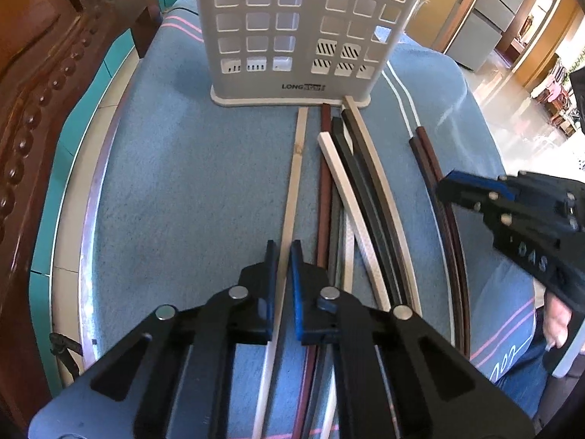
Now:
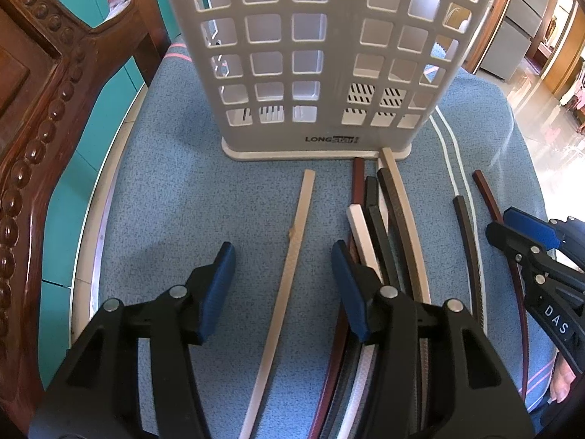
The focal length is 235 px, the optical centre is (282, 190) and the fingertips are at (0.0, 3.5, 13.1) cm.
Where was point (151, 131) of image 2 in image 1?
[151, 81]
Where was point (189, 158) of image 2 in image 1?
[183, 105]
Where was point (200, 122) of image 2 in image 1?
[192, 77]
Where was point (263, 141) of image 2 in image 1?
[247, 87]
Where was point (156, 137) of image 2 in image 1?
[156, 86]
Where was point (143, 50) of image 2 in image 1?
[140, 22]
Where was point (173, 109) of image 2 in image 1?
[169, 66]
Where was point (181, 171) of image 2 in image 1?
[175, 115]
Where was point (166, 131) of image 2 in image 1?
[163, 82]
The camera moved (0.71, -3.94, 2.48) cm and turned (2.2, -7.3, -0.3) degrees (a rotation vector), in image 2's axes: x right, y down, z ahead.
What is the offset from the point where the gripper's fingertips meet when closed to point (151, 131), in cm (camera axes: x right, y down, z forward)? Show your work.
Match in image 1: (151, 81)
Lens distortion: too large to triangulate
Estimated depth: about 14.4 cm
Right of the camera: about -9.3 cm
Down from the camera: about -4.2 cm
From the fingertips = (right, down, depth) - fingertips = (-9.3, -4.2, 14.4) - (0.0, 3.5, 13.1) = (-9.3, -7.7, 1.3) cm
Between the fingers? no
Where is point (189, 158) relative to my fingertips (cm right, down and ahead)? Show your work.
Match in image 1: (183, 105)
Lens distortion: too large to triangulate
Estimated depth: about 14.6 cm
Right of the camera: about -6.1 cm
Down from the camera: about -2.1 cm
From the fingertips = (right, down, depth) - fingertips = (-6.1, -2.1, 14.6) - (0.0, 3.5, 13.1) = (-6.1, -5.6, 1.5) cm
Between the fingers? no
